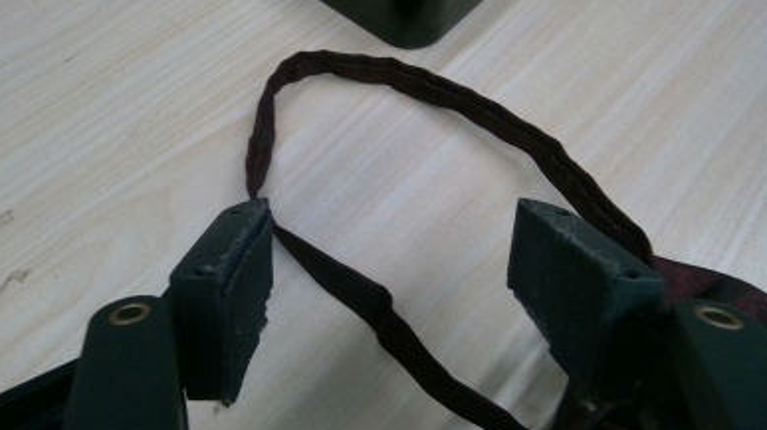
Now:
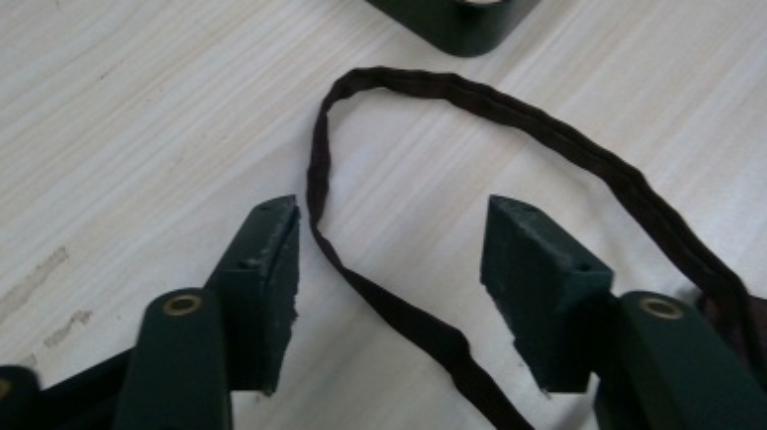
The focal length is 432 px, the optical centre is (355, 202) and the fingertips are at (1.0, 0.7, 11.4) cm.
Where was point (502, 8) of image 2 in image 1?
[438, 2]
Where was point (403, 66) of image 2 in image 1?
[346, 51]
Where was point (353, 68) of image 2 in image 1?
[300, 51]
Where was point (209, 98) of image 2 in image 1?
[166, 80]
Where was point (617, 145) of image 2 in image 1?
[547, 127]
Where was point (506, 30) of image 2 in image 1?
[446, 26]
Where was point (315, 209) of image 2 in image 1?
[256, 177]
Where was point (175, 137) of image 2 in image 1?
[131, 114]
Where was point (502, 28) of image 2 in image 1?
[441, 23]
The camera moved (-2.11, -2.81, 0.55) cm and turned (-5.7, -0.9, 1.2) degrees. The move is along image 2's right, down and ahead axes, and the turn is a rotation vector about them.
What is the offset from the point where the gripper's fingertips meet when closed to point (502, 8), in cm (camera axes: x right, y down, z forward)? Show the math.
In image 1: (438, 2)
Lens distortion: small
With the camera's turn undone = (438, 2) rotated by (5.7, 0.9, -1.2) degrees = (445, -56)
Disparity in y = -56 - 8 = -64 px
Pixels from centre = -56 - 202 = -258 px
Depth = (focal length · move down - pixels from centre · move ahead) / disparity = (432 · (-2.81) - (-258) · 0.55) / (-64) = (-1213.92 - (-141.9)) / (-64) = -1072.02 / (-64) = 16.8 cm
Right of the camera = (x - centre x) · depth / focal length = (502 - 355) · 16.8 / 432 = 5.7 cm
Down from the camera = (y - centre y) · depth / focal length = (8 - 202) · 16.8 / 432 = -7.5 cm
From the fingertips = (right, down, depth) - fingertips = (5.7, -7.5, 16.8) - (1.0, 0.7, 11.4) = (4.7, -8.2, 5.4) cm
Between the fingers? no
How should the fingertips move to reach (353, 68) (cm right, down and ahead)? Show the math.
In image 1: (300, 51)
Lens distortion: small
With the camera's turn undone = (300, 51) rotated by (5.7, 0.9, -1.2) degrees = (301, 2)
Disparity in y = 2 - 68 = -66 px
Pixels from centre = 2 - 202 = -200 px
Depth = (focal length · move down - pixels from centre · move ahead) / disparity = (432 · (-2.81) - (-200) · 0.55) / (-66) = (-1213.92 - (-110)) / (-66) = -1103.92 / (-66) = 16.7 cm
Right of the camera = (x - centre x) · depth / focal length = (353 - 355) · 16.7 / 432 = -0.1 cm
Down from the camera = (y - centre y) · depth / focal length = (68 - 202) · 16.7 / 432 = -5.2 cm
From the fingertips = (right, down, depth) - fingertips = (-0.1, -5.2, 16.7) - (1.0, 0.7, 11.4) = (-1.1, -5.9, 5.3) cm
Between the fingers? no
